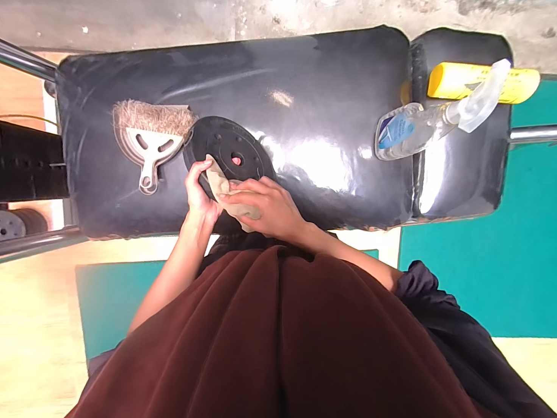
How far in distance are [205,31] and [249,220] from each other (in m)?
1.104

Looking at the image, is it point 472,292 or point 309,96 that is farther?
point 472,292

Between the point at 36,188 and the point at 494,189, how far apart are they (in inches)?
48.83

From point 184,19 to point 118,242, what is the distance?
1100 millimetres

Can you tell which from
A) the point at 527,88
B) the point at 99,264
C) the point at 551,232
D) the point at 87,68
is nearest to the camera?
the point at 527,88

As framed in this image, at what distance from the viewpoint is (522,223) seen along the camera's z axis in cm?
107.1

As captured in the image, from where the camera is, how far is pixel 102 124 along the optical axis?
54.9 centimetres

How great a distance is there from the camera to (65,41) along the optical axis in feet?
3.555

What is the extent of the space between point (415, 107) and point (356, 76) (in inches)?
5.55

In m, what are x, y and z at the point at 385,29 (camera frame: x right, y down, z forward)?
(0.238, -0.397, 0.531)

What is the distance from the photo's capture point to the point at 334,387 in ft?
0.462

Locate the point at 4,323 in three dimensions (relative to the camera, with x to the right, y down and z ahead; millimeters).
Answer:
(-1434, 597, 1253)

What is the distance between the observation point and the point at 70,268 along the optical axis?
124.7 cm

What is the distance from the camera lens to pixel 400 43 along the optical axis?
52.3 cm

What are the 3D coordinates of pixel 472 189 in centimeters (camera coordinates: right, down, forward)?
(50.1, -5.0, 61.9)

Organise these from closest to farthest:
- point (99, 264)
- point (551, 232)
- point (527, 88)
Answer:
point (527, 88) → point (551, 232) → point (99, 264)

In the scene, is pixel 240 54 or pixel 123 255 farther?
pixel 123 255

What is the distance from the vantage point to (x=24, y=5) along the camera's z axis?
1.059m

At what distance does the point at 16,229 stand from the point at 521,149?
88.74 inches

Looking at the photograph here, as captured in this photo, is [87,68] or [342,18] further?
[342,18]

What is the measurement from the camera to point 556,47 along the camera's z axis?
98.5 centimetres

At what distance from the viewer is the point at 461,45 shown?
1.751ft

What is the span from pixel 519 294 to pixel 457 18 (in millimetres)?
1294
